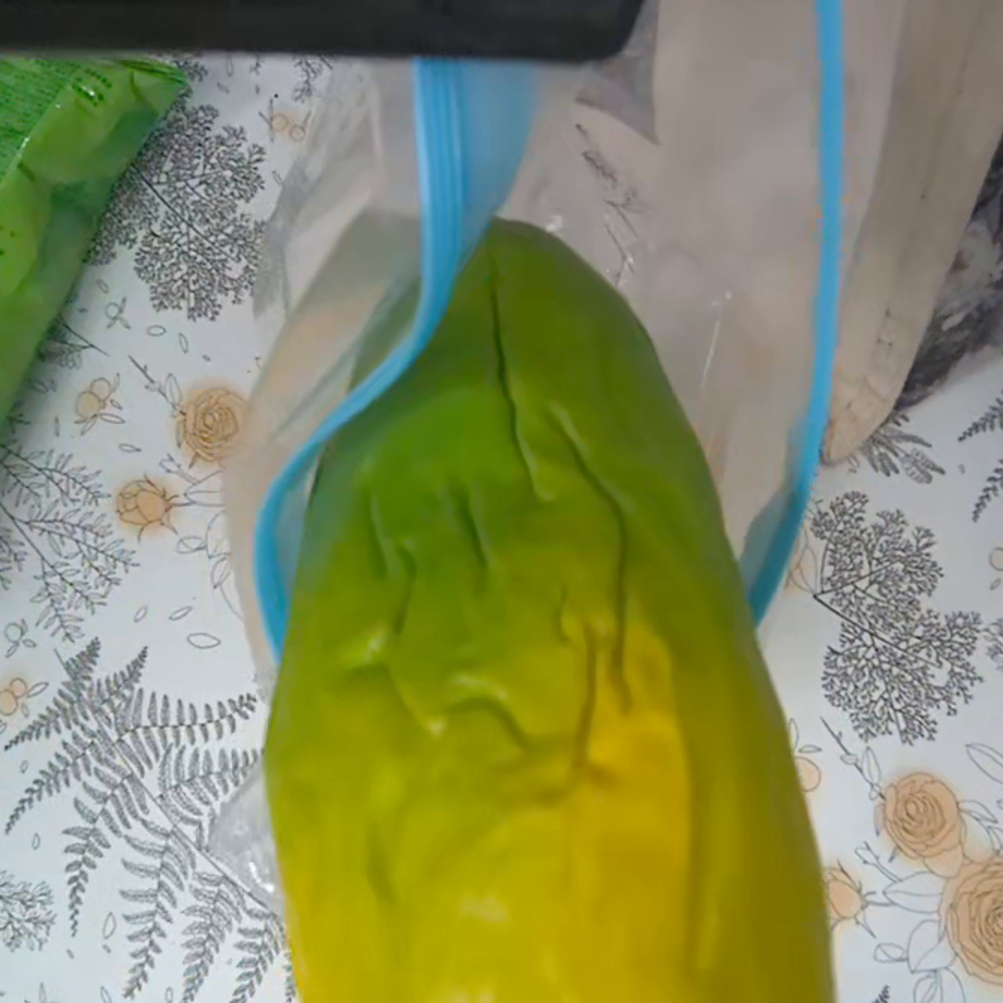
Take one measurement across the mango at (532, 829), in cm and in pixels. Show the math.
True size: about 4.3 cm
Endpoints: (281, 883), (795, 773)
Apparent size = sqrt((795 - 281)^2 + (883 - 773)^2) = 526 px
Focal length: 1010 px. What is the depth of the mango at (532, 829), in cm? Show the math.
Distance from the camera = focal length * true size / apparent size = 1010 * 4.3 / 526 = 8.3 cm
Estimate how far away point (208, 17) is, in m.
0.07
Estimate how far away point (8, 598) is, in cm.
38.2
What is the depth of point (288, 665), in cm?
9.1
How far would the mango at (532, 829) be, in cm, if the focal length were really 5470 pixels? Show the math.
Distance from the camera = focal length * true size / apparent size = 5470 * 4.3 / 526 = 44.7 cm
